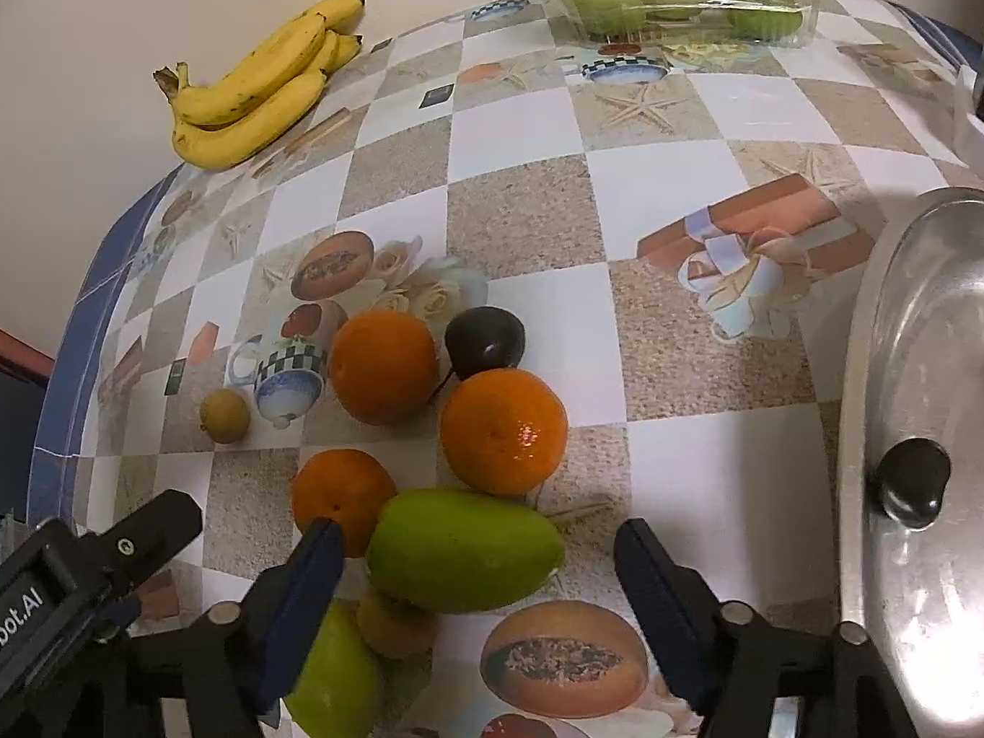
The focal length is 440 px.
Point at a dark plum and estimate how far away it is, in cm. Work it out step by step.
Pixel: (483, 339)
Edges: (446, 349), (525, 330)
Apparent size = √((525 − 446)² + (349 − 330)²) = 81 px
Real size ≈ 2.7 cm
Distance = focal length × real size / apparent size = 440 × 2.7 / 81 = 14.7 cm
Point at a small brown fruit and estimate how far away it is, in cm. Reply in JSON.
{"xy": [227, 415], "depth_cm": 18.2}
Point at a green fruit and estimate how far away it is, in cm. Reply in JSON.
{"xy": [464, 550], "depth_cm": 11.0}
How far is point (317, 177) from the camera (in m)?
0.241
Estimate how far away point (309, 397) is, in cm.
18.7
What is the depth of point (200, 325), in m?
0.244
